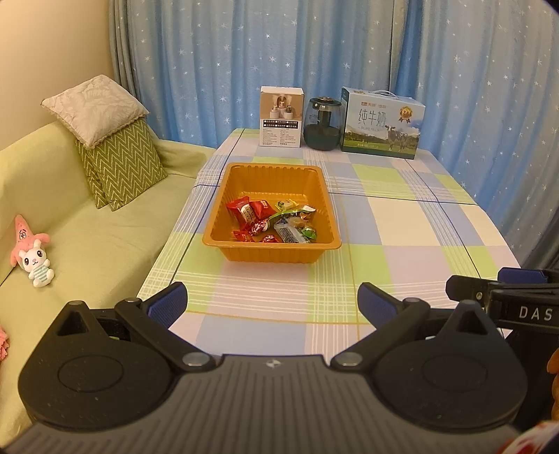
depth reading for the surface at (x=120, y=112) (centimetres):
102.2
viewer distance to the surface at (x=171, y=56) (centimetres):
110.5
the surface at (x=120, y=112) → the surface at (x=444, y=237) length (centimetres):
136.2
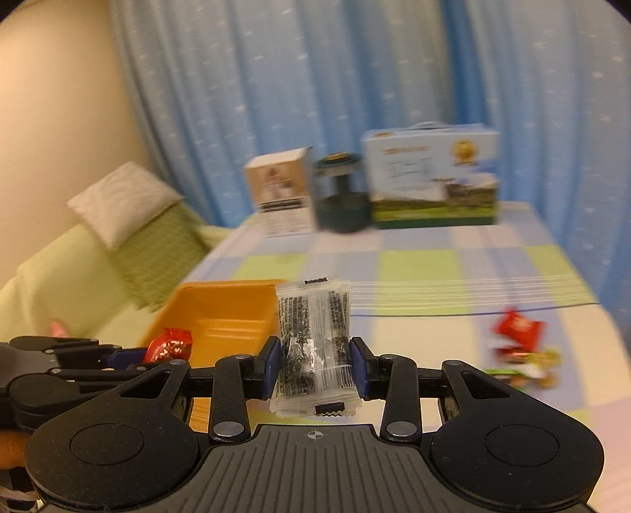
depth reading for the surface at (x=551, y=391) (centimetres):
25.0
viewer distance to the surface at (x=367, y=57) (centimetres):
68.9
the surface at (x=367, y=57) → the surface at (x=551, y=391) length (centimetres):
89.8
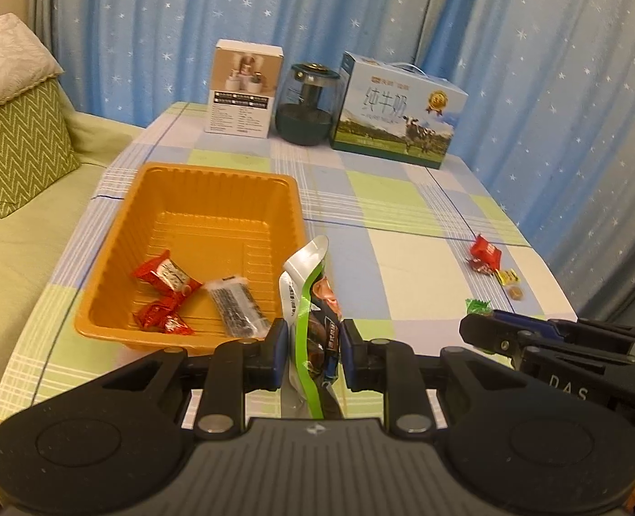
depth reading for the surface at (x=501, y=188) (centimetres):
97.0
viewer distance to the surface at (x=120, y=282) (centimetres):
30.2
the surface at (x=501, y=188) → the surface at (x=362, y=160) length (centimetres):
57.1
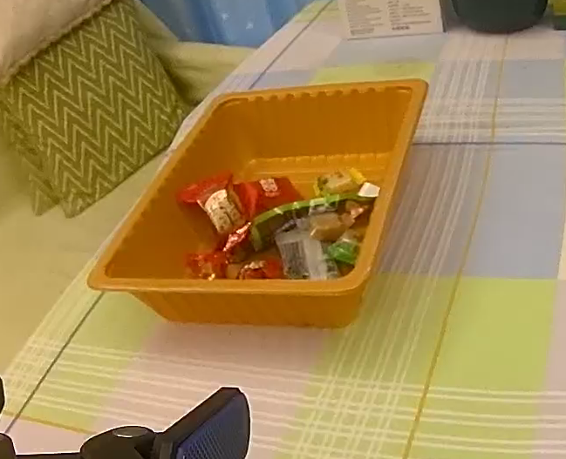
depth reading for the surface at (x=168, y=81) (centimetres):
147.8
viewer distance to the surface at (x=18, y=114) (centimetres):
130.6
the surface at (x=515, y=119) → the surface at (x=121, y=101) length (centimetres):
100.4
